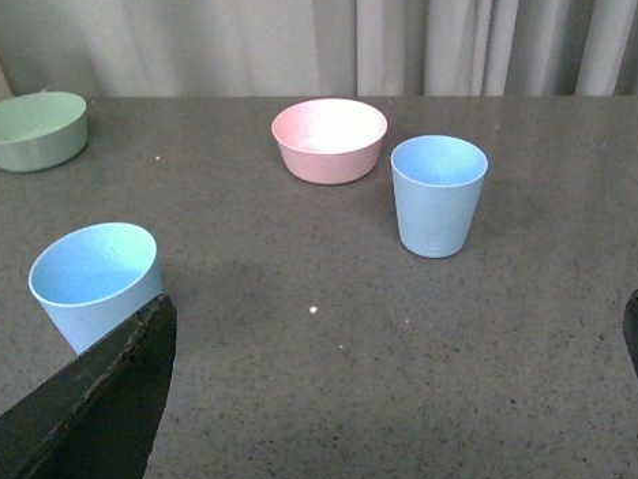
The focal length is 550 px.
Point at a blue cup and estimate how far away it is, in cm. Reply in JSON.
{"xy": [439, 171], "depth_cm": 47.9}
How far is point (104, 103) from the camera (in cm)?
74.0
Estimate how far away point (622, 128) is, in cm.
66.4
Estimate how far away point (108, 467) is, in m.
0.076
